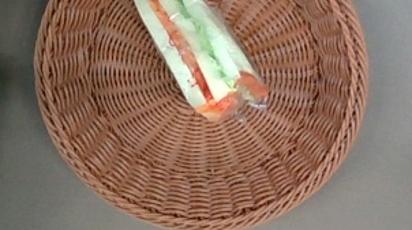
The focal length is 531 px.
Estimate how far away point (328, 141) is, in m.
0.483
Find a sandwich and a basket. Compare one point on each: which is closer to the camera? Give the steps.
Sandwich: at (196, 42), depth ≈ 41.6 cm
Basket: at (91, 158), depth ≈ 50.3 cm
Compare the depths: 41.6 < 50.3
Closer to the camera: sandwich
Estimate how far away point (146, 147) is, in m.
0.530
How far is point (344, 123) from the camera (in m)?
0.466
